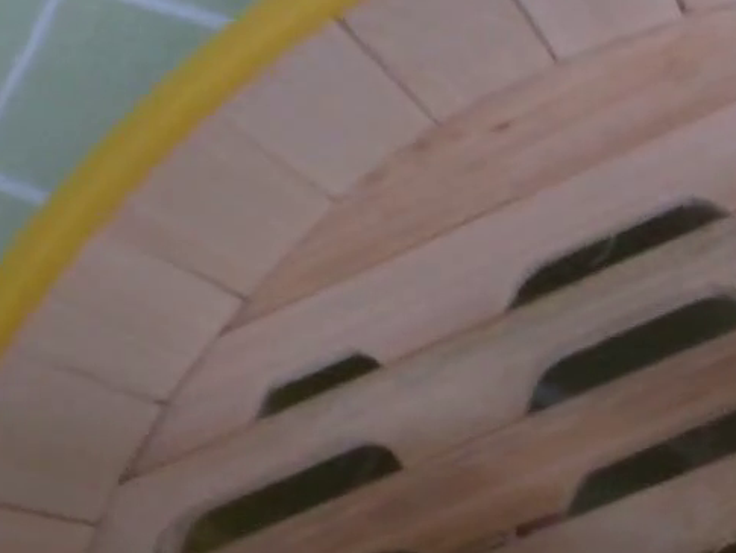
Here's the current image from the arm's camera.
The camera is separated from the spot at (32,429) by 17.2 centimetres.
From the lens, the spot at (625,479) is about 16.5 centimetres away.
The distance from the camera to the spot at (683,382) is 16.5 centimetres.
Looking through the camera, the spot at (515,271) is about 17.9 centimetres away.
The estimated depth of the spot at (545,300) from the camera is 17.7 centimetres.
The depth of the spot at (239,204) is 17.2 centimetres.
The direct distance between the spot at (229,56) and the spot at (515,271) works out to 4.6 centimetres.
